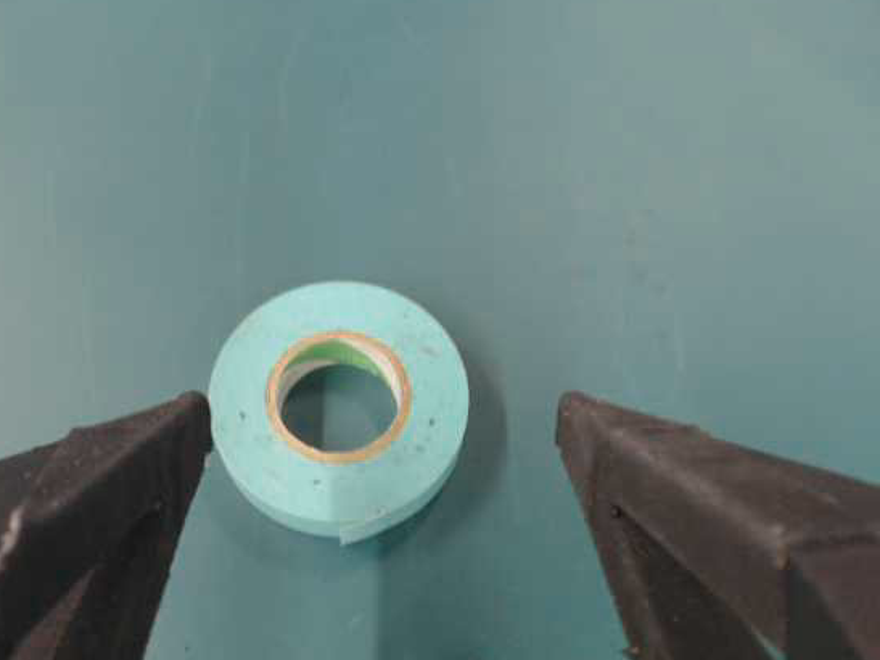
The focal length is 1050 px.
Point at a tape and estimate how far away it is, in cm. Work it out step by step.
Pixel: (349, 493)
Edge pixels: (213, 374), (460, 442)
Span in the image = sqrt((460 - 213)^2 + (442 - 374)^2) = 256 px
Physical span ≈ 5.3 cm
Distance = focal length * physical span / span in the image = 1050 * 5.3 / 256 = 21.7 cm
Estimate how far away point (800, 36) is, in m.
0.265
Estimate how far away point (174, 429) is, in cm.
13.7
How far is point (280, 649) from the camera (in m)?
0.203
